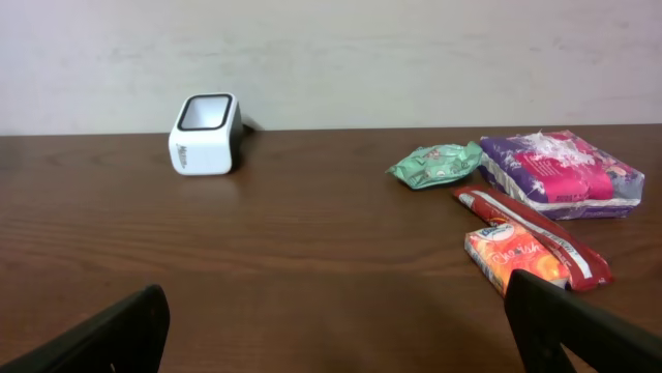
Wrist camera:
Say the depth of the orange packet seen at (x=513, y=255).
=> 29.0 cm
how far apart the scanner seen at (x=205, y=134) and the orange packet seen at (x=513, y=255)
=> 39.0 cm
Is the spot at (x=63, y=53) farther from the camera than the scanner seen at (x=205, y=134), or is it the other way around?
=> The spot at (x=63, y=53)
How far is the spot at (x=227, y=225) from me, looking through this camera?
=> 39.3 cm
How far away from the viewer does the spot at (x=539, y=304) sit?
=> 8.0 cm
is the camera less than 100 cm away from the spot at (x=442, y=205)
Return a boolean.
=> True
